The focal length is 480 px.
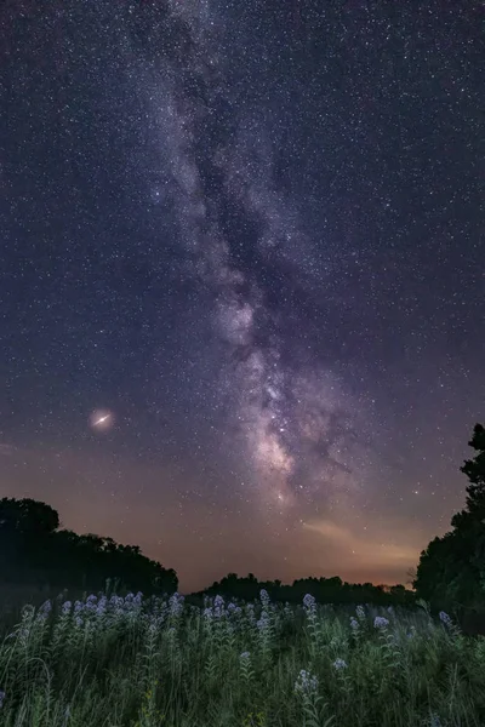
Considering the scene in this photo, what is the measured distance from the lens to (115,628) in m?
9.27

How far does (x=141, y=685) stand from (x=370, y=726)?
9.74ft

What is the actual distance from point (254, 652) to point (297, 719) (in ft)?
12.8

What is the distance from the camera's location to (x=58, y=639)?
298 inches

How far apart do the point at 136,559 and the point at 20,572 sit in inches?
448

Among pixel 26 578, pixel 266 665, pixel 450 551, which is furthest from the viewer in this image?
pixel 26 578

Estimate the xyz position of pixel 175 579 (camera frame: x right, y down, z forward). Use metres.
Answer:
(-6.54, 21.03, 46.56)

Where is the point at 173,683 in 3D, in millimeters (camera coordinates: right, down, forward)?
(-898, 4202, 6277)

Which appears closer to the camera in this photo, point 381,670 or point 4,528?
point 381,670

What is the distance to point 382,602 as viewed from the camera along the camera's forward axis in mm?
33781

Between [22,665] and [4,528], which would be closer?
[22,665]

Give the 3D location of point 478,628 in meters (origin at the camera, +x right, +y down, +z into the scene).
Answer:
(6.71, 7.54, 13.64)

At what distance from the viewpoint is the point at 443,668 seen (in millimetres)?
6844

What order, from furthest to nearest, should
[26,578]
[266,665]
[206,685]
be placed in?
[26,578] > [266,665] > [206,685]

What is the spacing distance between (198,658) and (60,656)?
2.22 m

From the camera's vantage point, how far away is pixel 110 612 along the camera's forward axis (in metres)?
9.77

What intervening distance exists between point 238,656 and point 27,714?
12.7 feet

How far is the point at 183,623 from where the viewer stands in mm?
12086

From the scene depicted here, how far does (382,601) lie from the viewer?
1351 inches

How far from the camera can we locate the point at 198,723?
15.8 feet

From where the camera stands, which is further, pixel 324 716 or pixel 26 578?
pixel 26 578

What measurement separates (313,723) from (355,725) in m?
1.11

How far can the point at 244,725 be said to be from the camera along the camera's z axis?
438 cm
